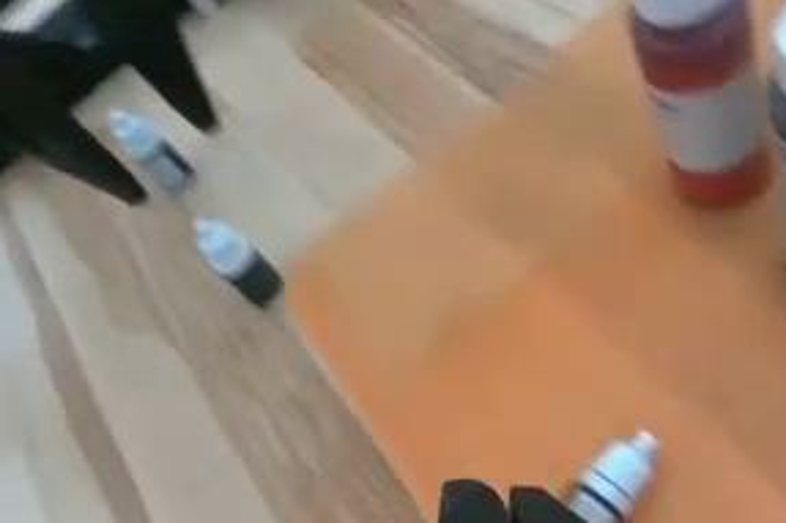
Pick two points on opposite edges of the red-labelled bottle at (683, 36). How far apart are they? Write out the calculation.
Actual size ≈ 3.3 cm
Opposite edges: (635, 45), (752, 25)
Size in pixels = √((752 - 635)² + (45 - 25)²) = 119 px
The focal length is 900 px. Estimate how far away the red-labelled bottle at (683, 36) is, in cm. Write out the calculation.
Distance = focal length × actual size / size in pixels = 900 × 3.3 / 119 = 25.0 cm
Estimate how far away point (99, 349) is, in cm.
41.9
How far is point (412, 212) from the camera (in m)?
0.377
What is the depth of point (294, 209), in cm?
41.0
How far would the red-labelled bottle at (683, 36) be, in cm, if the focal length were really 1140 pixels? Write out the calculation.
Distance = focal length × actual size / size in pixels = 1140 × 3.3 / 119 = 31.6 cm
